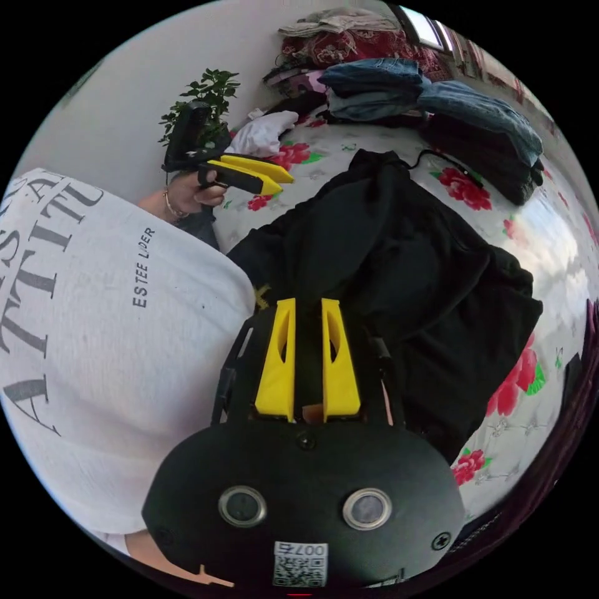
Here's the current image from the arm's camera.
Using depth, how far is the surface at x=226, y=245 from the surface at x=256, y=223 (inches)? Straight line: 4.3 inches.
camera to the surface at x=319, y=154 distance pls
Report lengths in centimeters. The camera is 43.7 centimeters from the surface at x=319, y=154.
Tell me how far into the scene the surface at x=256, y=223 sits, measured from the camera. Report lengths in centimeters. Estimated at 44.7 centimeters.
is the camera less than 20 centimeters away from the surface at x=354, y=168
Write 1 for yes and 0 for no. 0
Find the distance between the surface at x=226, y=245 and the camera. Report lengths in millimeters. Close to 471 millimeters.
